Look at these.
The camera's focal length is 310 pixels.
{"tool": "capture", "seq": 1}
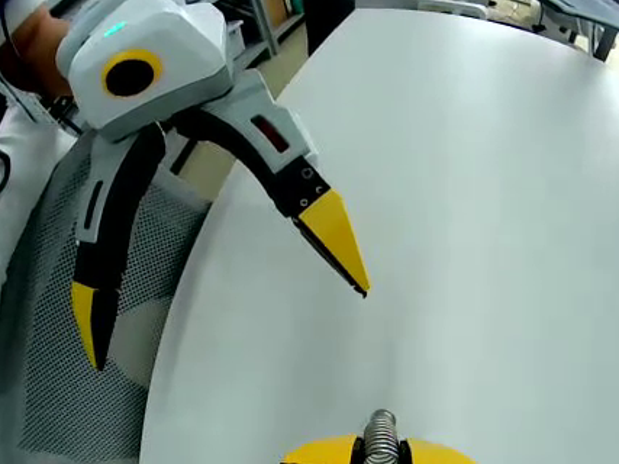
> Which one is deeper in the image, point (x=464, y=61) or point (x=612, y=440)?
Point (x=464, y=61).
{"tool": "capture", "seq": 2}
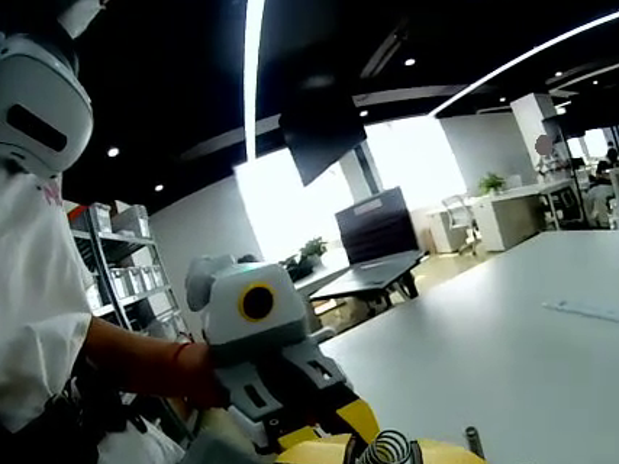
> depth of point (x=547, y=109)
About 400.1 cm.
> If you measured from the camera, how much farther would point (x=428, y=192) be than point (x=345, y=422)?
About 466.0 cm.
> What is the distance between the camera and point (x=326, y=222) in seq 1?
About 13.3 cm.
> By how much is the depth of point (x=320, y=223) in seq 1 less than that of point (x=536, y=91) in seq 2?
402.9 cm.
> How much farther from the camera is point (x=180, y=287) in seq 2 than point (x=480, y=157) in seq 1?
391.9 cm.
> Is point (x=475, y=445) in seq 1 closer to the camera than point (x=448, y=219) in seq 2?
Yes.
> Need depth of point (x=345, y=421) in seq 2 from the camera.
About 14.3 cm.
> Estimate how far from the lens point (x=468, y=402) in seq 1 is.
About 16.1 cm.
